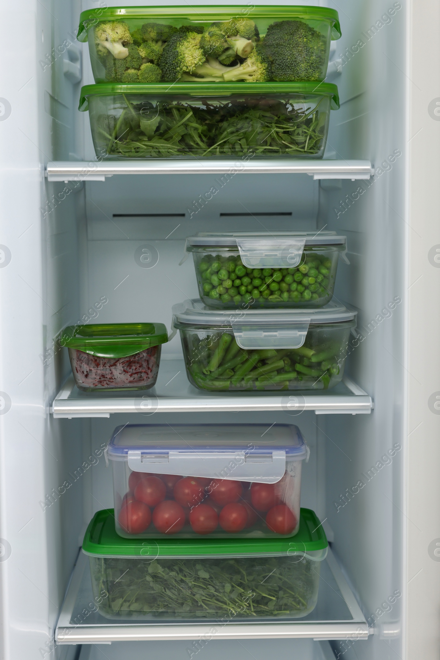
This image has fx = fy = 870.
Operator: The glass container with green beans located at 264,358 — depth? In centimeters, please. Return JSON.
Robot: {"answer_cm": 91.4}
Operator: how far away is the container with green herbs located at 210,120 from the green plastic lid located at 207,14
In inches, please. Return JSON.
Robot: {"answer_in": 4.0}
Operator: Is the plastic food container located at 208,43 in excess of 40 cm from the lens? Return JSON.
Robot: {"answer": true}
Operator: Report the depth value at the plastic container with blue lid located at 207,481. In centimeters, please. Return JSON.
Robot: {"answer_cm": 92.7}
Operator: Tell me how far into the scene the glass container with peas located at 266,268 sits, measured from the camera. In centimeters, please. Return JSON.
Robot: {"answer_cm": 90.9}
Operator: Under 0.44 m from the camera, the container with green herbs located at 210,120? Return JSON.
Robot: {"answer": false}
